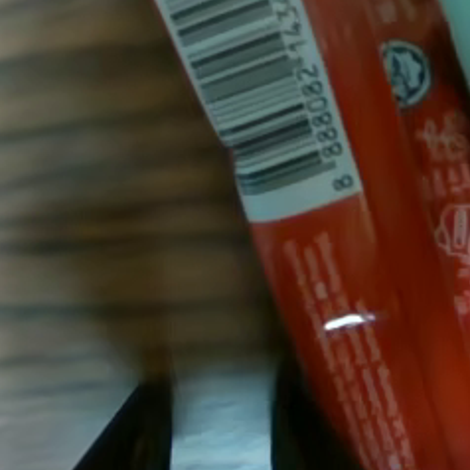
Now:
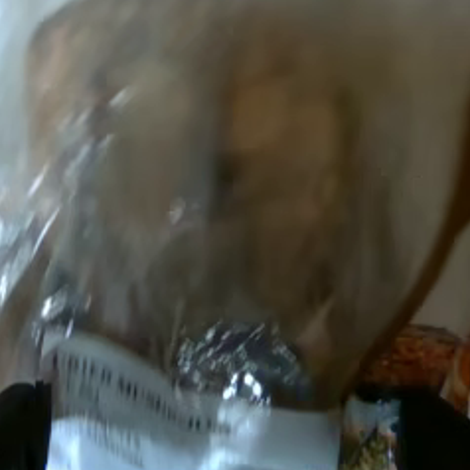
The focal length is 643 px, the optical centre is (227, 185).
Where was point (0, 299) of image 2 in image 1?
out of view
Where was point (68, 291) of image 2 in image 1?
out of view
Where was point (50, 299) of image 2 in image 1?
out of view
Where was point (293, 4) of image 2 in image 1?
out of view
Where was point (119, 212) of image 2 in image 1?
out of view
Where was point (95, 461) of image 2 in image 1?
out of view
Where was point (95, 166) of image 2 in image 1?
out of view
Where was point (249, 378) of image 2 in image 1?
out of view
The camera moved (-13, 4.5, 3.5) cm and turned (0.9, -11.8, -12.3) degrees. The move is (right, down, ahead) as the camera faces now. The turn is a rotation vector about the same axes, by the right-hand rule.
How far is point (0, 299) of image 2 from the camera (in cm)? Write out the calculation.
Same point in image 1: out of view, so can't triangulate
Estimated depth ≈ 10.8 cm
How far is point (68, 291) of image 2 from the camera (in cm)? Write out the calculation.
Same point in image 1: out of view, so can't triangulate
Estimated depth ≈ 10.4 cm
